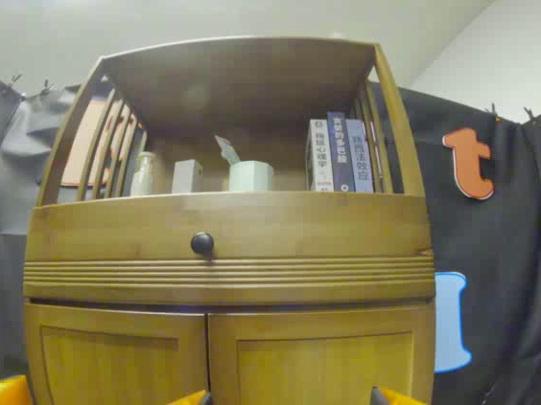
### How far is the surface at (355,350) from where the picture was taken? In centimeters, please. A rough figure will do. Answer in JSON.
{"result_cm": 29}

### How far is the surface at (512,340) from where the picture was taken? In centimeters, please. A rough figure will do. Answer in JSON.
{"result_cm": 63}

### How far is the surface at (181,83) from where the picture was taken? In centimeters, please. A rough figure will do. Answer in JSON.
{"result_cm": 59}

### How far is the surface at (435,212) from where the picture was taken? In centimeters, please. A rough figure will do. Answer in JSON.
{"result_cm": 96}

